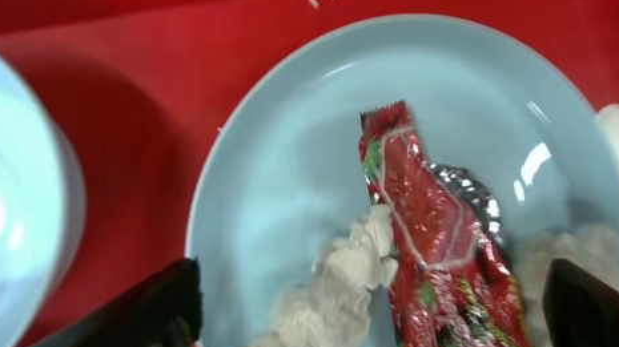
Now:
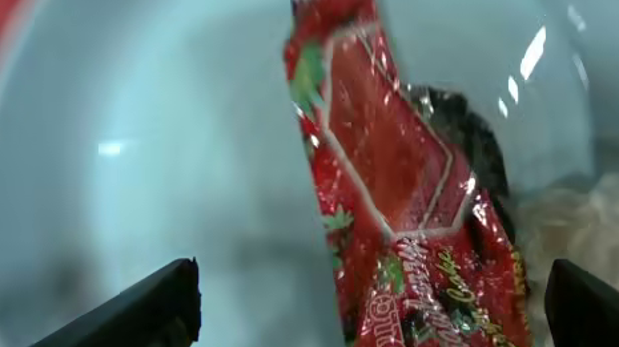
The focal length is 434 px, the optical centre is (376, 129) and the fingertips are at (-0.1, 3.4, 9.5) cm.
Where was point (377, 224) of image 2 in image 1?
[415, 258]
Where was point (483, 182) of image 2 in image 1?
[486, 227]
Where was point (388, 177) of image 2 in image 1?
[421, 225]
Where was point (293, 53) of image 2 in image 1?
[363, 145]
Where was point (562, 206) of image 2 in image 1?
[544, 245]
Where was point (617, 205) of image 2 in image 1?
[583, 243]
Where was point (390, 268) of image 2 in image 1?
[425, 292]
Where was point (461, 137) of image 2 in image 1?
[468, 196]
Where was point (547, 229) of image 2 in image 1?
[535, 260]
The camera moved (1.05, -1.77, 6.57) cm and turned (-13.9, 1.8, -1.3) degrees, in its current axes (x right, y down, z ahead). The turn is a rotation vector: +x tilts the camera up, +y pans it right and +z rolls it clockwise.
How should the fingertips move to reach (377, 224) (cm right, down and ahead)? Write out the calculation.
Match in image 1: (415, 258)
Lens distortion: small
Without the rotation = (415, 258) rotated by (13.9, -1.8, 1.3) degrees = (398, 150)
Parallax in y = 150 - 224 = -74 px
Pixels from centre = 150 - 129 = 21 px
Depth = (focal length * move down - pixels from centre * move ahead) / parallax = (434 * (-1.77) - 21 * 6.57) / (-74) = (-768.18 - 137.97) / (-74) = -906.15 / (-74) = 12.2 cm
Right of the camera = (x - centre x) * depth / focal length = (377 - 376) * 12.2 / 434 = 0.0 cm
Down from the camera = (y - centre y) * depth / focal length = (224 - 129) * 12.2 / 434 = 2.7 cm
From the fingertips = (right, down, depth) - fingertips = (0.0, 2.7, 12.2) - (-0.1, 3.4, 9.5) = (0.1, -0.7, 2.7) cm
Would closing now pinch that exact spot? no
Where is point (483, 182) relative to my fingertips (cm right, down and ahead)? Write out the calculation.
Match in image 1: (486, 227)
Lens distortion: small
Without the rotation = (486, 227) rotated by (13.9, -1.8, 1.3) degrees = (468, 122)
Parallax in y = 122 - 182 = -60 px
Pixels from centre = 122 - 129 = -7 px
Depth = (focal length * move down - pixels from centre * move ahead) / parallax = (434 * (-1.77) - (-7) * 6.57) / (-60) = (-768.18 - (-45.99)) / (-60) = -722.19 / (-60) = 12.0 cm
Right of the camera = (x - centre x) * depth / focal length = (483 - 376) * 12.0 / 434 = 3.0 cm
Down from the camera = (y - centre y) * depth / focal length = (182 - 129) * 12.0 / 434 = 1.5 cm
From the fingertips = (right, down, depth) - fingertips = (3.0, 1.5, 12.0) - (-0.1, 3.4, 9.5) = (3.1, -1.9, 2.5) cm
Would closing now pinch that exact spot? no
